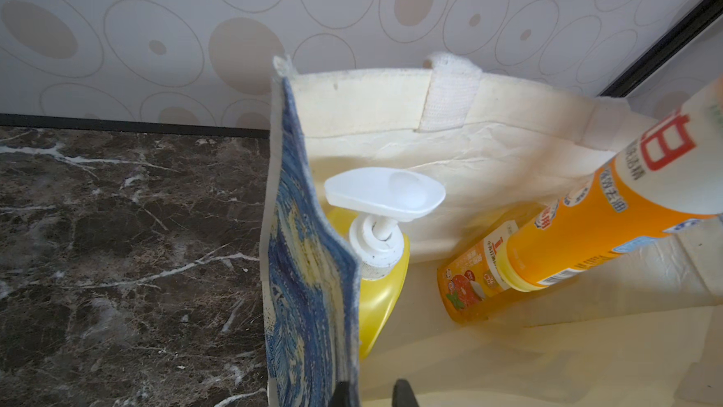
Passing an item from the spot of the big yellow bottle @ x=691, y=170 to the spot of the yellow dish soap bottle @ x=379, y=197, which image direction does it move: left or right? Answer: left
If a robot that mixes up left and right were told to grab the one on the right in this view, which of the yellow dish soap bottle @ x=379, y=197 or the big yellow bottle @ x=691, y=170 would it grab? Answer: the yellow dish soap bottle
